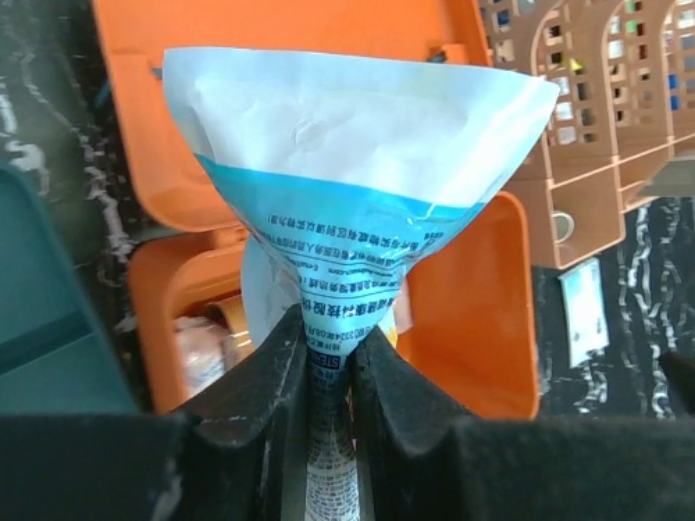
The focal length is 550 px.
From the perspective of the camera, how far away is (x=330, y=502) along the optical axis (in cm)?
12.7

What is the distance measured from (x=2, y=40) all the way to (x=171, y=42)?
10.9 cm

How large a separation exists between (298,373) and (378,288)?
1.02 inches

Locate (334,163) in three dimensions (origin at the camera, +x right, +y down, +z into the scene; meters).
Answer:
(-0.003, -0.019, 0.106)

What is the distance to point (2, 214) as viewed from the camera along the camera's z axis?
293 mm

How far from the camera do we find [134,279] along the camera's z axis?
0.999 feet

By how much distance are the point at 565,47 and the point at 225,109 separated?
15.82 inches

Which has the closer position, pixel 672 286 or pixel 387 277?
pixel 387 277

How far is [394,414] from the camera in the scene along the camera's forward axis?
2.95 inches

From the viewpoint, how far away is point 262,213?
11.0cm

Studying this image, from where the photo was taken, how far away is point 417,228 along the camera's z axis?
10.7 centimetres

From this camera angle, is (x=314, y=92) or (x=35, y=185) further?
(x=35, y=185)

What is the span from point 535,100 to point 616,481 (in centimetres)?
9.0

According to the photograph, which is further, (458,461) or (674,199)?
(674,199)

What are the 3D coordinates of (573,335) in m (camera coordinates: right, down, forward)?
(0.230, 0.076, 0.560)

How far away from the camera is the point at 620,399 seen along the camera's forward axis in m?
0.624

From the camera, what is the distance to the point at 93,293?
32.3cm

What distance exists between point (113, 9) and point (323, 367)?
0.679 ft

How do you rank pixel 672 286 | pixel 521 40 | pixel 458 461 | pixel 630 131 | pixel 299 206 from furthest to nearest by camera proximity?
pixel 672 286, pixel 630 131, pixel 521 40, pixel 299 206, pixel 458 461

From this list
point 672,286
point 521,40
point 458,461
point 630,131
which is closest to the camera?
point 458,461

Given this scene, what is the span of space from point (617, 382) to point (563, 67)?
14.39 inches

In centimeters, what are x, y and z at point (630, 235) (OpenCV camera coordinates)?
(31.1, -2.8, 60.1)

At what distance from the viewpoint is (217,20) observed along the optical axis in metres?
0.264
